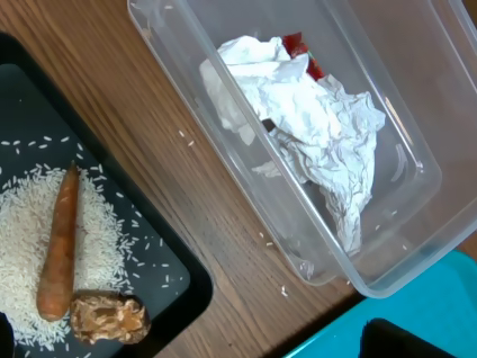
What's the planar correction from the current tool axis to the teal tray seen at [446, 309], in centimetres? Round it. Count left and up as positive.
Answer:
(-28, -20)
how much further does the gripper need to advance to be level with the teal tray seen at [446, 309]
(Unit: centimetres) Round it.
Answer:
23
